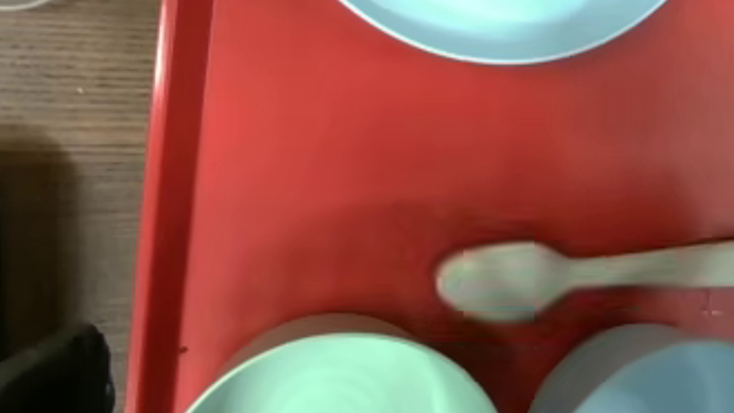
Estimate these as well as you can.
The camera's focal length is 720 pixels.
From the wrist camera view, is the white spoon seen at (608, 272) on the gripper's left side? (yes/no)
No
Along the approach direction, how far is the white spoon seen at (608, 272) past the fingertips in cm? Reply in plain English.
Still 16.5 centimeters.
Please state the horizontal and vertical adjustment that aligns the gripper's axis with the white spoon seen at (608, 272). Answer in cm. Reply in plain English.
It's 6.0 centimeters to the right and 11.7 centimeters down.
